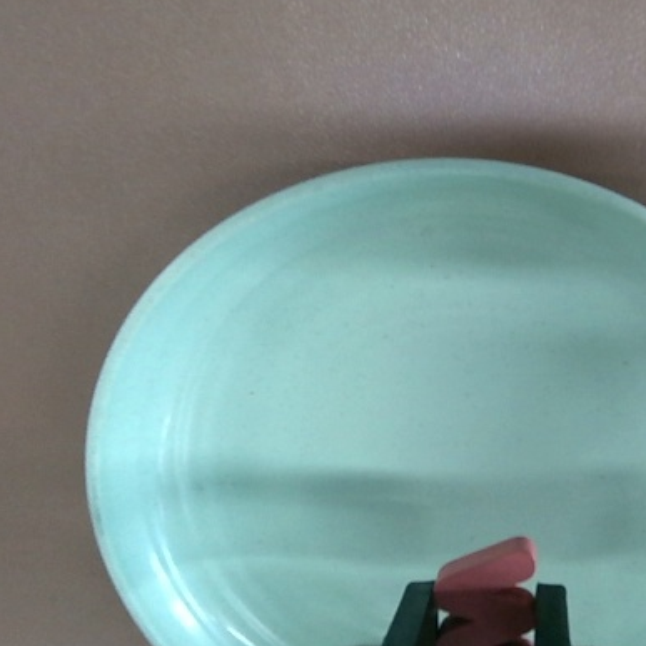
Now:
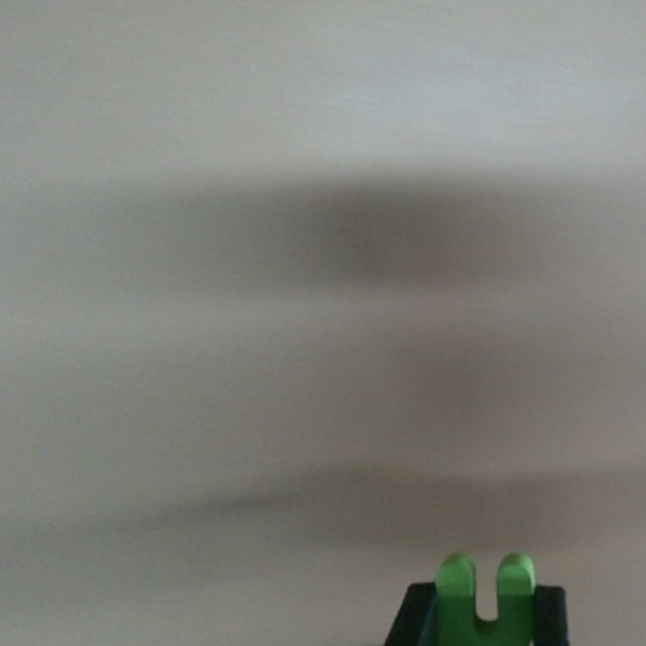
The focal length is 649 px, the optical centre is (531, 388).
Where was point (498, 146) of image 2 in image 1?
out of view
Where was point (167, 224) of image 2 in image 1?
out of view
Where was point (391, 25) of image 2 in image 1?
out of view
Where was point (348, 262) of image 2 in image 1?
out of view
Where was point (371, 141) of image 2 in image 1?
out of view
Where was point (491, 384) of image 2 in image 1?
out of view
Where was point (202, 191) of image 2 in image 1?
out of view
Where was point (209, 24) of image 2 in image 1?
out of view
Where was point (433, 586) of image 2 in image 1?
on the gripper
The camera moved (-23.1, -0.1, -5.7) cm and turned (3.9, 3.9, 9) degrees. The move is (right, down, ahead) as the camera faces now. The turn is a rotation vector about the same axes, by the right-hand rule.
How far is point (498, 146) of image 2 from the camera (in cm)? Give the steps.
Match in image 1: out of view, so can't triangulate
Depth by eye ≈ 18.8 cm
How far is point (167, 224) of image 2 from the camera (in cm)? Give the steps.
Match in image 1: out of view, so can't triangulate
Depth by eye ≈ 18.4 cm
